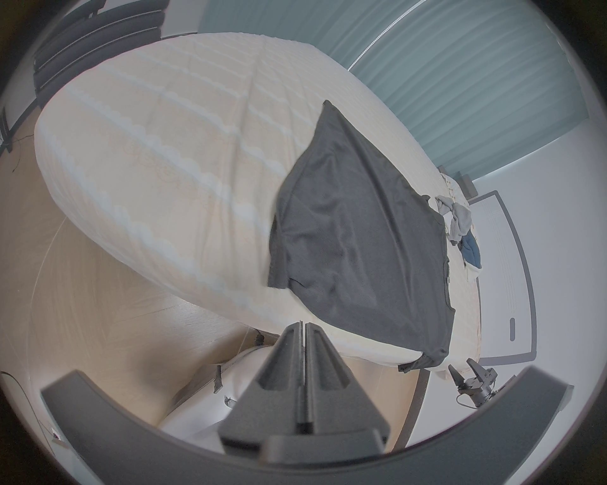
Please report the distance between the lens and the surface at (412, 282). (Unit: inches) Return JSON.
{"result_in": 10.8}

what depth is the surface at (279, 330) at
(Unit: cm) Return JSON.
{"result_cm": 16.4}

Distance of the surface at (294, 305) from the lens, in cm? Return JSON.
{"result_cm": 16.4}

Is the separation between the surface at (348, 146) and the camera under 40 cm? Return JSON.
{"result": true}

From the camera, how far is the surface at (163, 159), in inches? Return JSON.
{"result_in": 4.7}

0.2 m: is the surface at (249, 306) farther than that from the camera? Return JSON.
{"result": false}

